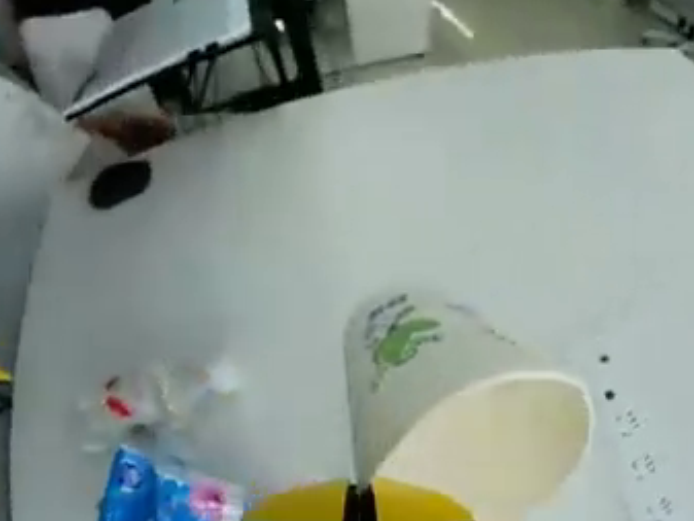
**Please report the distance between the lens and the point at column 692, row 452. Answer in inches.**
10.2

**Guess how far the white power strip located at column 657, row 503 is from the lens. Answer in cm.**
24.5

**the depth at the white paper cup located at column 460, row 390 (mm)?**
100

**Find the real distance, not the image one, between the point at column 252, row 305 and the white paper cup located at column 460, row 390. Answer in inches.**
13.0

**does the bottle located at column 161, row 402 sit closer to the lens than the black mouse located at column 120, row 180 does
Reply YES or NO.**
YES

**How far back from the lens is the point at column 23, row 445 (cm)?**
34.2

